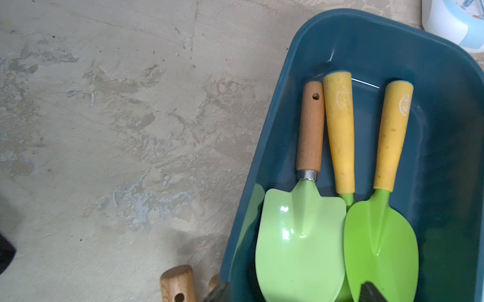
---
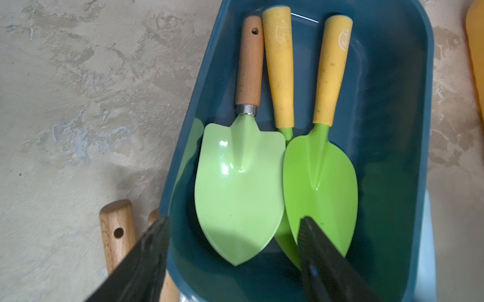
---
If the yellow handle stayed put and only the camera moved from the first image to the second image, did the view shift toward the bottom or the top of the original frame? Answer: the bottom
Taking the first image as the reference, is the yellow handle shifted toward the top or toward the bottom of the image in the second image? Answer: toward the top
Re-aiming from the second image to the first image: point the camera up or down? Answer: up
